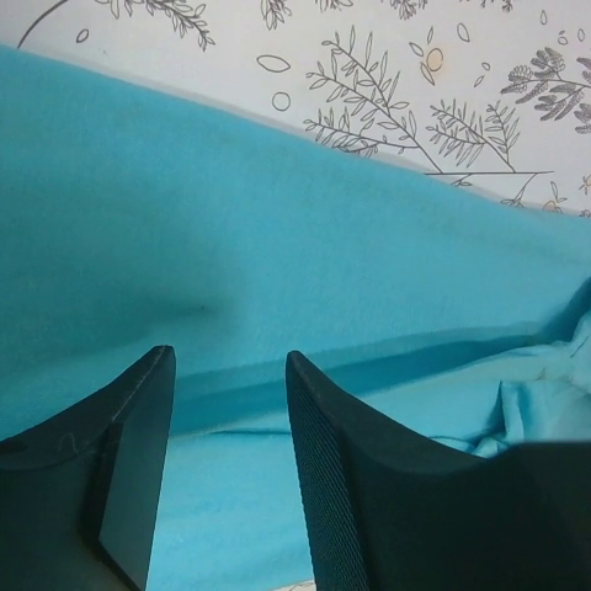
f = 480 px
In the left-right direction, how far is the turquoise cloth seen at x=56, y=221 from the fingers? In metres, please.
left 0.048 metres

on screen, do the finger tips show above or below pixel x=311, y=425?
above

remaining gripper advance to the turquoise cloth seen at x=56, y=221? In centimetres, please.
around 2.3 centimetres

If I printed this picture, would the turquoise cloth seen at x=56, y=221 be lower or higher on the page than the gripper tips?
higher

